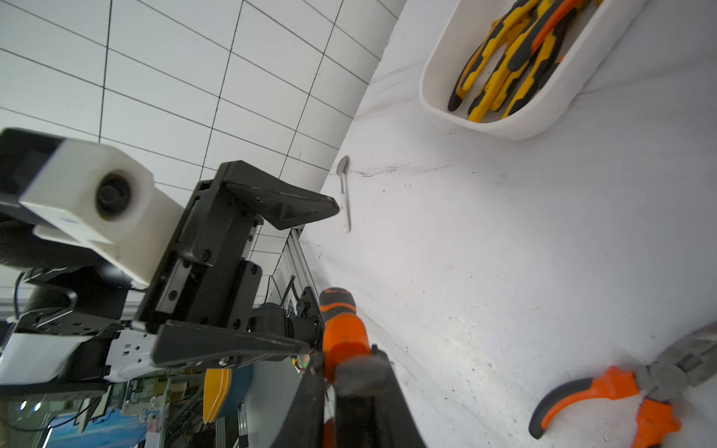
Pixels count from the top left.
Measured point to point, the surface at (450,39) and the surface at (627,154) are 21.7 cm apart.
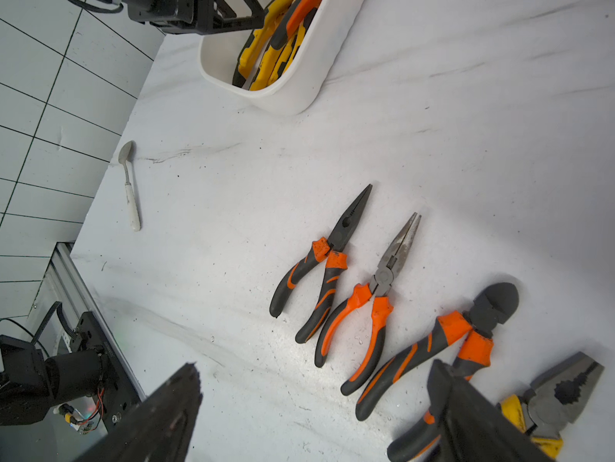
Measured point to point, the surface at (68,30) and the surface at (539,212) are 71.0 cm apart.
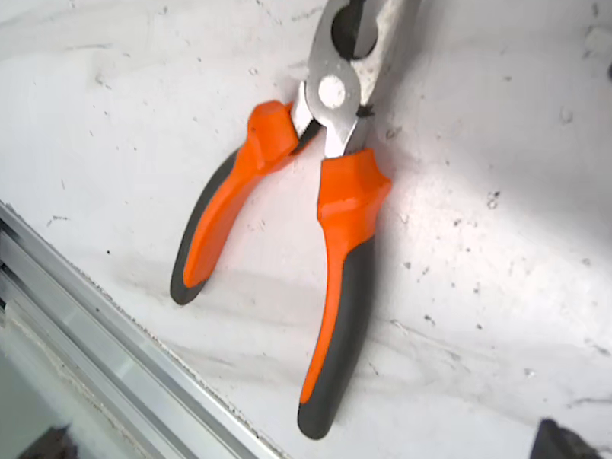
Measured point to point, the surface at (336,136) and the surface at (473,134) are 4.1 cm apart.
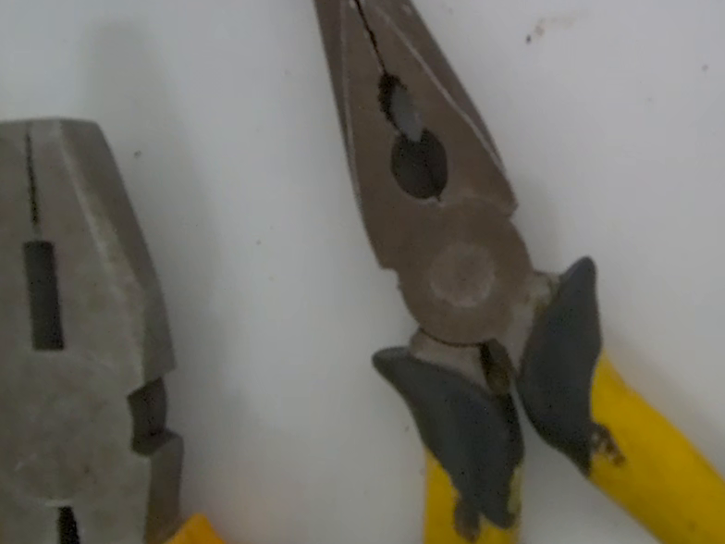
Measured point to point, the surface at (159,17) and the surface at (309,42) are 2.3 cm apart.
